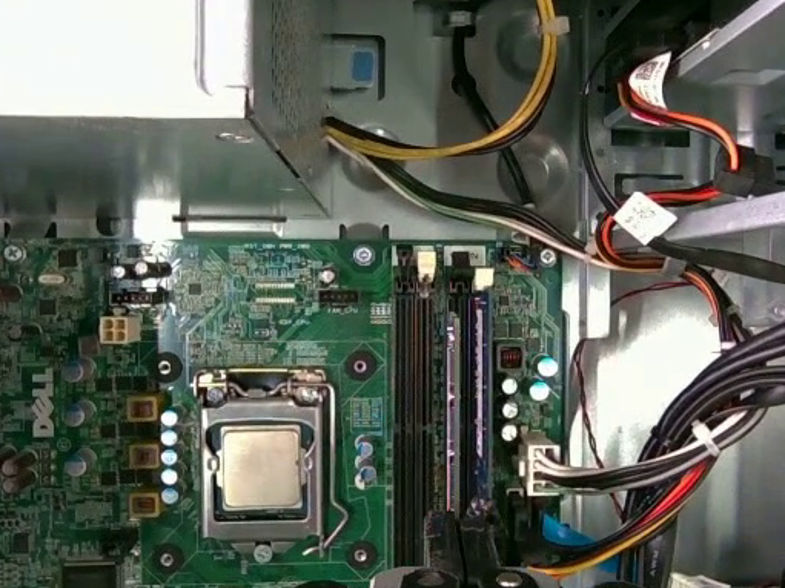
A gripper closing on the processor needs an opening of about 3.1 centimeters.
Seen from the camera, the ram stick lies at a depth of 22.8 centimeters.
